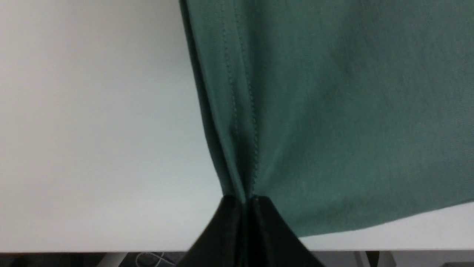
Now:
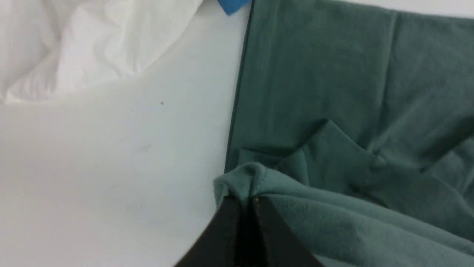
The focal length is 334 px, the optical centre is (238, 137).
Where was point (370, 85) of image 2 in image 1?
out of view
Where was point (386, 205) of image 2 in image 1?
out of view
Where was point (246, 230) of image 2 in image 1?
on the gripper
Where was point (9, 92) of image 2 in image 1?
out of view
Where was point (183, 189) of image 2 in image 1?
out of view
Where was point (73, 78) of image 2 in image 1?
out of view
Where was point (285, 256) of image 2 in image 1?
on the gripper
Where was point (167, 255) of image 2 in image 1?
out of view
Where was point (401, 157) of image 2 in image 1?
out of view
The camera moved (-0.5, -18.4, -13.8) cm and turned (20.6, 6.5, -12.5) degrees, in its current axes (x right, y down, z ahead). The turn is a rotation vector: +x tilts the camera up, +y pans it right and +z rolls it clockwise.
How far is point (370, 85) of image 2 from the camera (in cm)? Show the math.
In image 1: out of view, so can't triangulate
Estimated depth ~ 32.3 cm
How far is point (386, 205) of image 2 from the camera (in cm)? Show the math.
In image 1: out of view, so can't triangulate
Estimated depth ~ 31.5 cm
